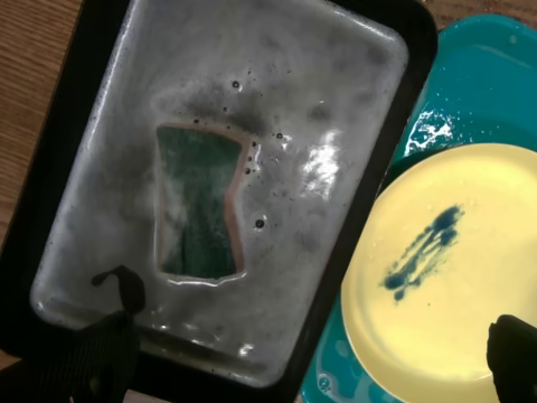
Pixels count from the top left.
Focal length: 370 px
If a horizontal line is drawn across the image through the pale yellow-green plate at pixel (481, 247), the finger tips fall below it.
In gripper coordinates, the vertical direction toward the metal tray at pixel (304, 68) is up.
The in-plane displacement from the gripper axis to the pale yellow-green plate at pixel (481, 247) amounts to 4.8 inches to the right and 2.9 inches down.
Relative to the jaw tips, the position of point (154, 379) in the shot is lower.
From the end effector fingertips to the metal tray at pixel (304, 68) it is 7.4 inches.
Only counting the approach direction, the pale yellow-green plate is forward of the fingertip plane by 5.9 inches.
